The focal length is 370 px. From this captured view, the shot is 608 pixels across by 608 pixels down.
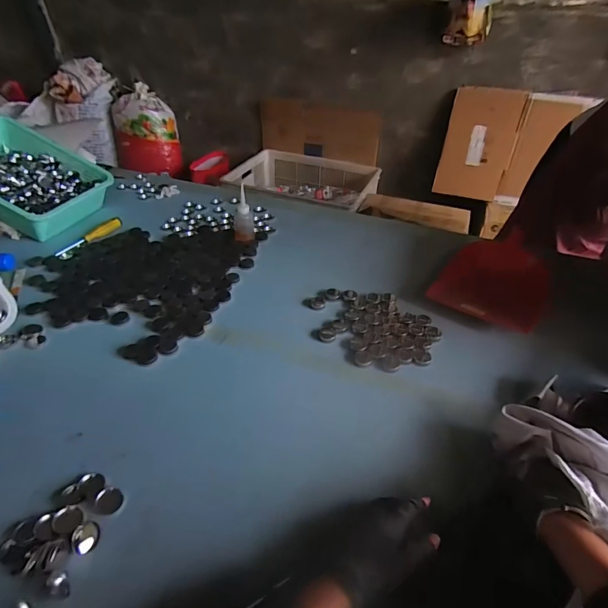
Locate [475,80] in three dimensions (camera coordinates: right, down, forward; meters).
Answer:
(0.817, -1.064, 1.779)

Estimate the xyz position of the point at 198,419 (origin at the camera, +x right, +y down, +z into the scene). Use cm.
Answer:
(-17.2, 18.8, 61.1)

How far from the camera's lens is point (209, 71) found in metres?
2.19

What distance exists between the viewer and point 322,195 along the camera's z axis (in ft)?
7.32

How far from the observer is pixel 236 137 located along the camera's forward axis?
7.641 feet

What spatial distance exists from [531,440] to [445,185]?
1706 mm

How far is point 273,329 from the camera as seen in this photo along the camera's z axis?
781 mm

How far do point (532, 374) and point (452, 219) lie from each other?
1251 millimetres

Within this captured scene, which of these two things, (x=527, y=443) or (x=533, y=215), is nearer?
(x=527, y=443)

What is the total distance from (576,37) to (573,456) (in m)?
1.83

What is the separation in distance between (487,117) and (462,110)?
0.12 m

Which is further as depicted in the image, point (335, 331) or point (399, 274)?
point (399, 274)

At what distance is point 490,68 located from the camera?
173.8 cm

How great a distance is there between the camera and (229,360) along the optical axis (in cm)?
70.8

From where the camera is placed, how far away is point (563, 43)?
1.57m

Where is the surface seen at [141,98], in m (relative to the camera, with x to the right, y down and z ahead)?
(-0.995, -1.258, 2.286)

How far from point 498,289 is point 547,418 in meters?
0.32

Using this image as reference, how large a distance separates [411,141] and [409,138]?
21 millimetres

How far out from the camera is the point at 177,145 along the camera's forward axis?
8.053ft

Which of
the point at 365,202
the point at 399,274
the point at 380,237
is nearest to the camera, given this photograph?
the point at 399,274

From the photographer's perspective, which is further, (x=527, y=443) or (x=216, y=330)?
(x=216, y=330)

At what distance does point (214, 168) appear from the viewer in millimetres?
2400

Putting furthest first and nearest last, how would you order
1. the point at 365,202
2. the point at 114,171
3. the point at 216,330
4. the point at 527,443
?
the point at 365,202, the point at 114,171, the point at 216,330, the point at 527,443
